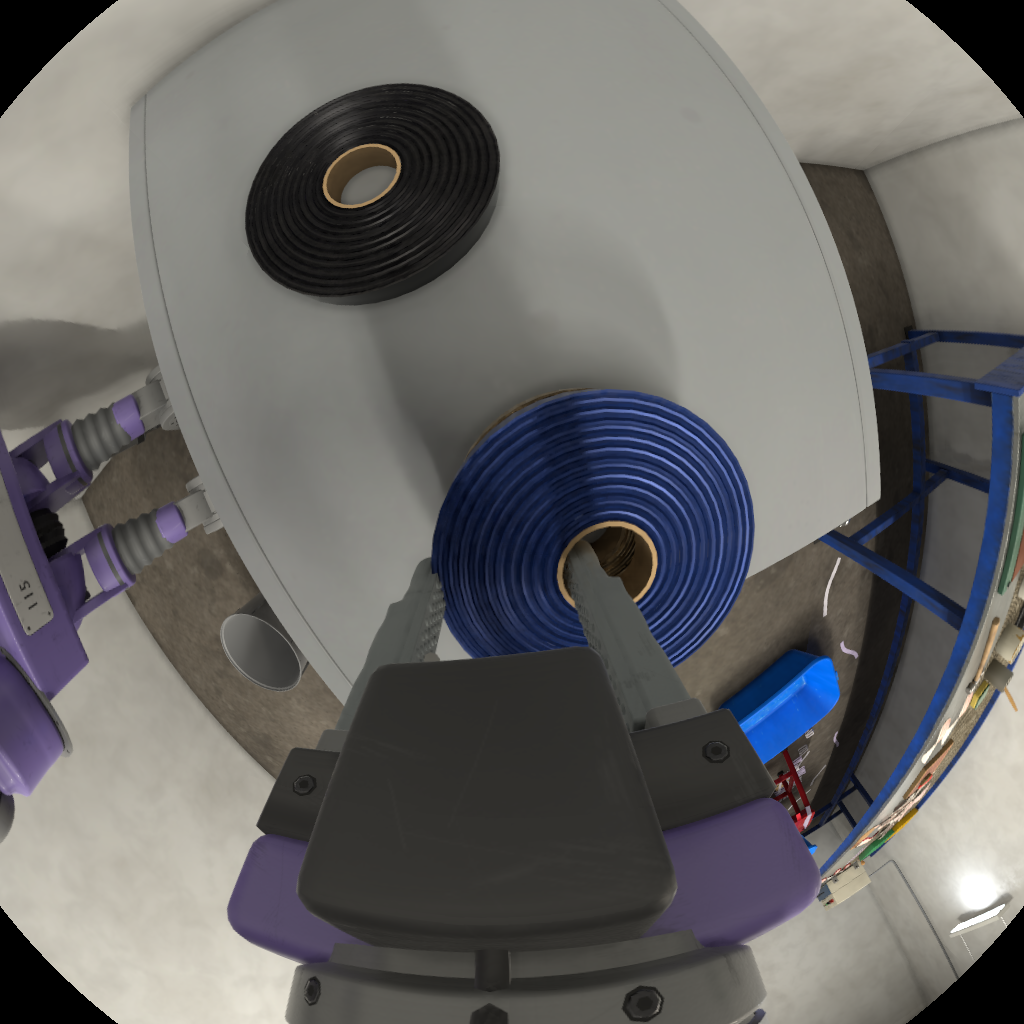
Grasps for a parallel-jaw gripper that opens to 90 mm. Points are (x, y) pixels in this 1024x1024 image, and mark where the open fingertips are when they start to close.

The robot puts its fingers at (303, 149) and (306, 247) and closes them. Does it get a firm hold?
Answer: No

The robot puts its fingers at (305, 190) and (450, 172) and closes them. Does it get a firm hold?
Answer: No

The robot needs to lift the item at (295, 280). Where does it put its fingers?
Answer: [[364, 195], [494, 249]]

